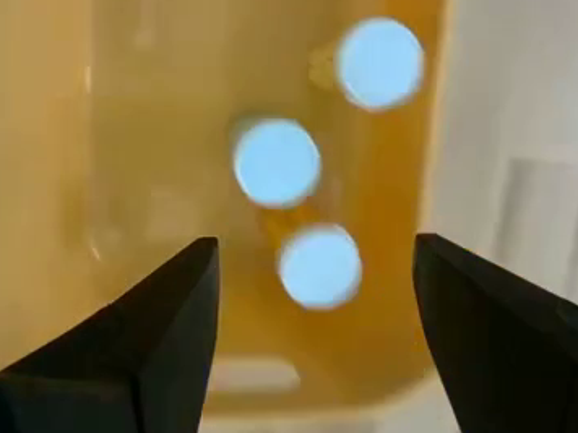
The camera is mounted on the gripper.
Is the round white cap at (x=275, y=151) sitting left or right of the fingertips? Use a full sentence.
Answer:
In the photo, the round white cap at (x=275, y=151) is found to the left of the gripper.
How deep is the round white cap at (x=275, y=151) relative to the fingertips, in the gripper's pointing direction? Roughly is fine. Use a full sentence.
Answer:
The gripper's remaining advance to be level with the round white cap at (x=275, y=151) is 2 inches.
